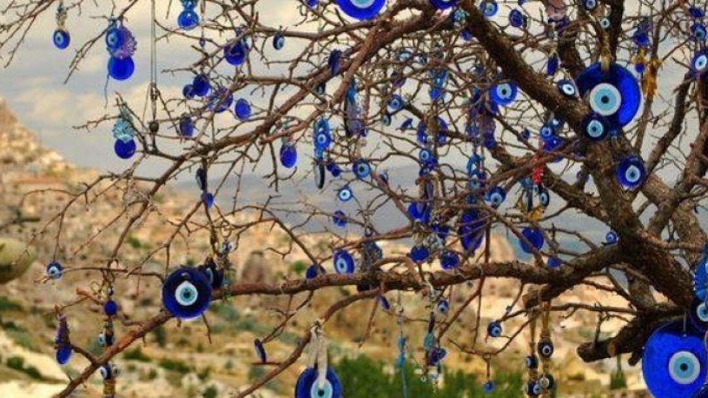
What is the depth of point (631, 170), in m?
5.066
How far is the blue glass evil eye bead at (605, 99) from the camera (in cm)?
415.2
